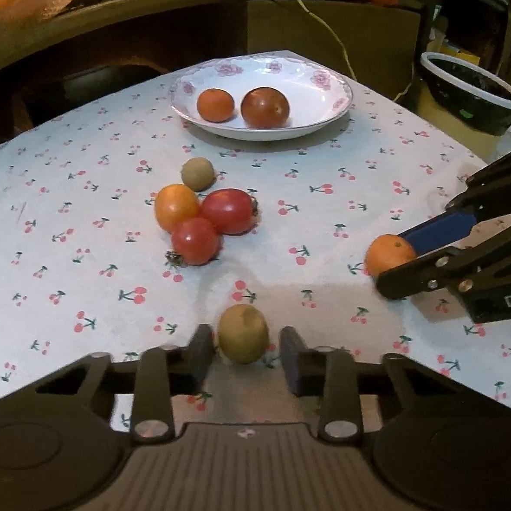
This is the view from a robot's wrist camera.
Q1. Report the depth value at the white flowered plate. I need it in centimetres. Round it.
A1. approximately 31 cm

Q2. How far is the pale beige fruit near (241,331) from where the picture was taken, in centimetres? Round it.
A2. approximately 14 cm

Q3. How much jaw opening does the red tomato near (229,208) require, in centimetres? Round it.
A3. approximately 4 cm

